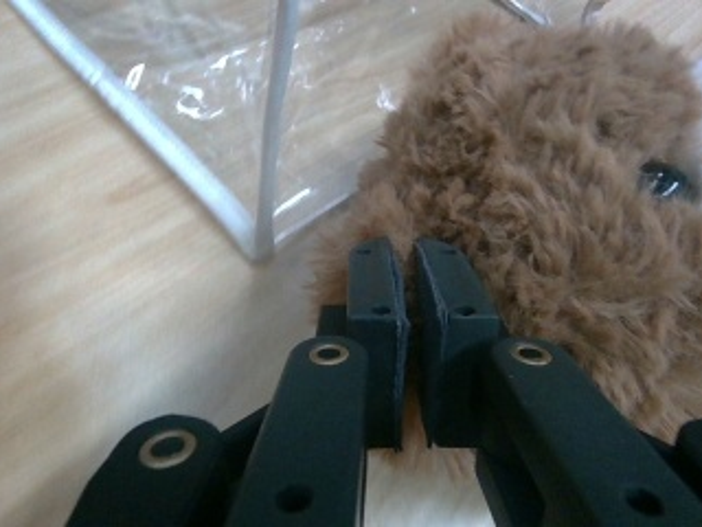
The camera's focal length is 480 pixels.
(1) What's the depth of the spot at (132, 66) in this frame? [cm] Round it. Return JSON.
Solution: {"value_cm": 23}
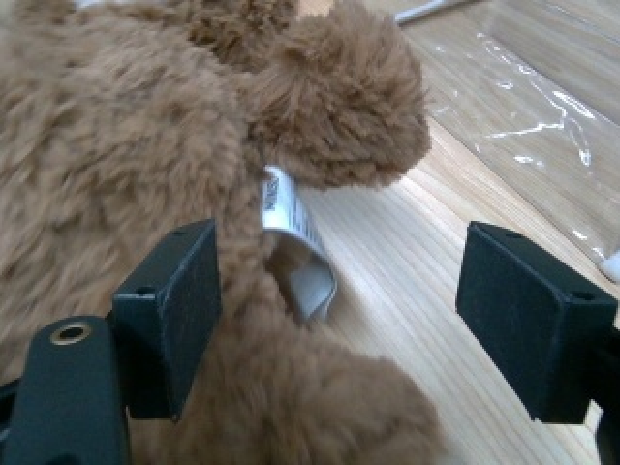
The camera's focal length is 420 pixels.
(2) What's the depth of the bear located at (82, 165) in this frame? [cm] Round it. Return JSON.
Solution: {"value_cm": 14}
